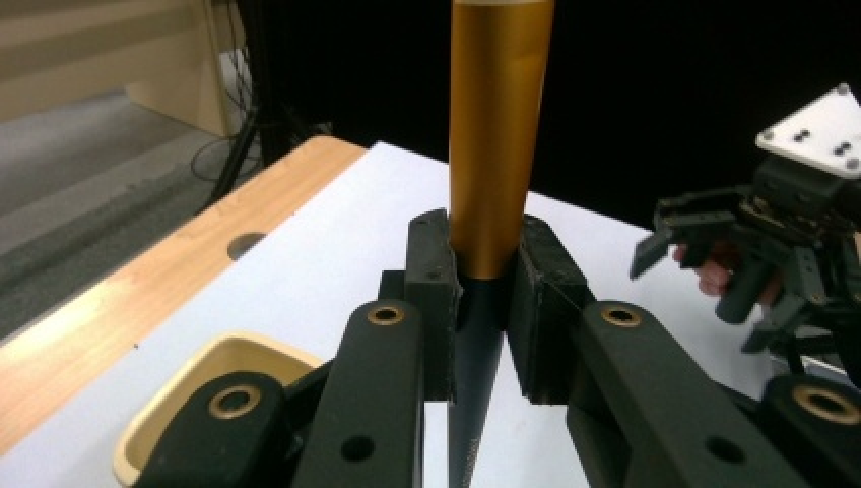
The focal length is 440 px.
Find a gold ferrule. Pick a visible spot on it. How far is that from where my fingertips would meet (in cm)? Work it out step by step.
Where the fingertips would meet: pixel (469, 252), depth ≈ 11.2 cm
Gold ferrule: pixel (500, 29), depth ≈ 6.5 cm
Ahead = object depth - fingertip depth = 6.5 - 11.2 = -4.7 cm
Right of the fingertips ≈ 0.1 cm
Down from the fingertips ≈ -3.4 cm
Total distance = √(ahead² + right² + down²) = √((-4.7)² + 0.1² + (-3.4)²) = 5.8 cm
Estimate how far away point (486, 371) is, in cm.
10.4
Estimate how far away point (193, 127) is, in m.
1.908
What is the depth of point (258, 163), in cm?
173.9
